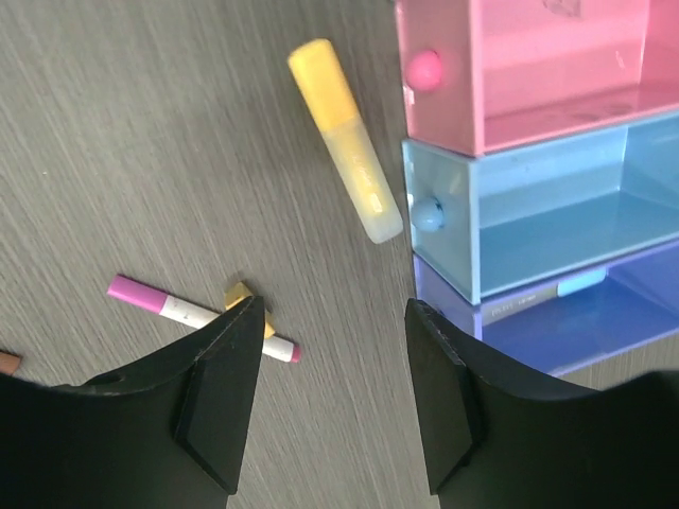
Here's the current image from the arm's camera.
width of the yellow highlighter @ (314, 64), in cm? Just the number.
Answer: 2.2
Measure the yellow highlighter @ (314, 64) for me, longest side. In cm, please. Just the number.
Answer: 11.6
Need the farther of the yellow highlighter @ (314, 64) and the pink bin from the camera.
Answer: pink bin
